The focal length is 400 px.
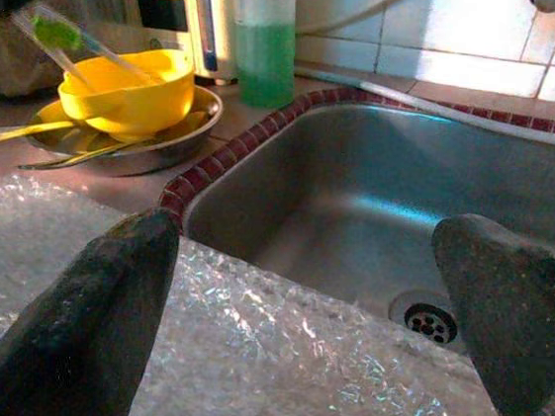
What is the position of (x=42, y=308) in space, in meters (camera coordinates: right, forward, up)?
(-0.036, 0.061, -0.015)

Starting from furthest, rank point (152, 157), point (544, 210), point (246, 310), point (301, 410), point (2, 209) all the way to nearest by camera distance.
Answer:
point (544, 210), point (152, 157), point (2, 209), point (246, 310), point (301, 410)

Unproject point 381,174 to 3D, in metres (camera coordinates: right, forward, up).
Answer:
(0.126, 0.492, 0.041)

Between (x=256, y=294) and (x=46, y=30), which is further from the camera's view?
(x=46, y=30)

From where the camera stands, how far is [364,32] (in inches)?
20.11

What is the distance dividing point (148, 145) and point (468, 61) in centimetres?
38.1

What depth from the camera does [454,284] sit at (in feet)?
0.299

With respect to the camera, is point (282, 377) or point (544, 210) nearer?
point (282, 377)

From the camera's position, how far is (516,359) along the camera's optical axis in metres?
0.070

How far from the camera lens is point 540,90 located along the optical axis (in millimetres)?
449

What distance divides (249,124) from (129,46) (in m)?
0.171

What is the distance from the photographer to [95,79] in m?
0.356

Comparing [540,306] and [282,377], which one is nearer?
[540,306]

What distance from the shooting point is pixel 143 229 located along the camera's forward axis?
83mm

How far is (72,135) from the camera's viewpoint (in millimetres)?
338

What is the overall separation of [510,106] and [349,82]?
177mm

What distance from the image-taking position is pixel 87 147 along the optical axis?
32.2 cm

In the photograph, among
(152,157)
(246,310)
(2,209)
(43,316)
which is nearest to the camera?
(43,316)

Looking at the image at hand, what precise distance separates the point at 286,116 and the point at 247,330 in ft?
0.976

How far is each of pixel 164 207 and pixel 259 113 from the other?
0.584 feet

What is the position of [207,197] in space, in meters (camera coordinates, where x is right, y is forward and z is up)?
(-0.056, 0.321, 0.009)

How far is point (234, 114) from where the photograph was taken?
0.409 meters

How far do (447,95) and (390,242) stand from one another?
0.601 feet
